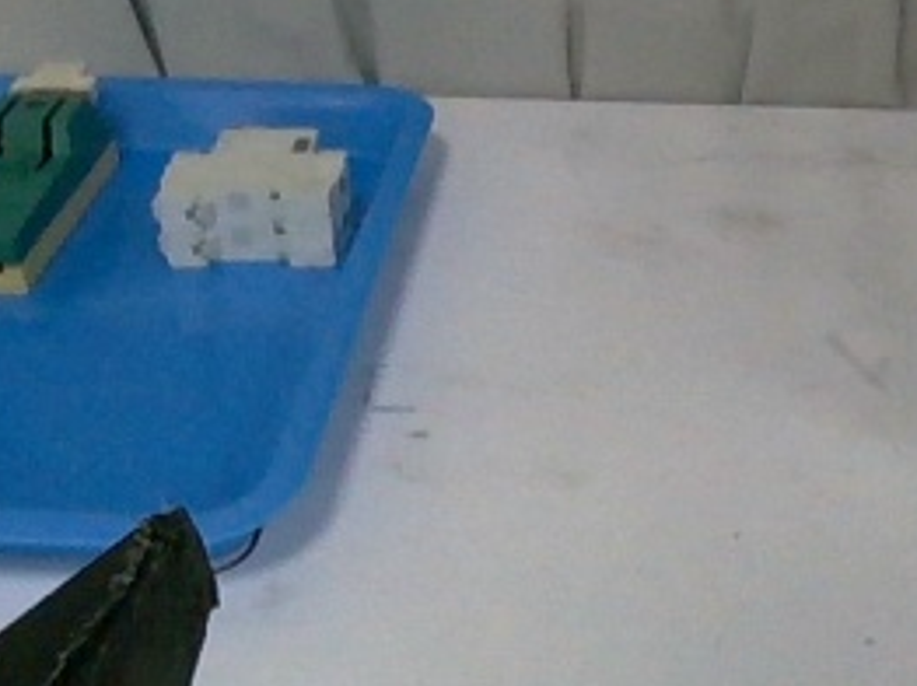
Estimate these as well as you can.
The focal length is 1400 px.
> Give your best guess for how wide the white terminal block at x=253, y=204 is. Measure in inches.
Roughly 3.2 inches.
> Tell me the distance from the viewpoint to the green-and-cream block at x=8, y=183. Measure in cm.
The green-and-cream block at x=8, y=183 sits about 62.0 centimeters away.
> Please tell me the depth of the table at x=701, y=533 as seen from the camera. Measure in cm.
About 48.0 centimeters.
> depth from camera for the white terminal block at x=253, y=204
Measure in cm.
It's 60.4 centimeters away.
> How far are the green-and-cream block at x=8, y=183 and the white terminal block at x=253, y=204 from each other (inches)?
4.5 inches
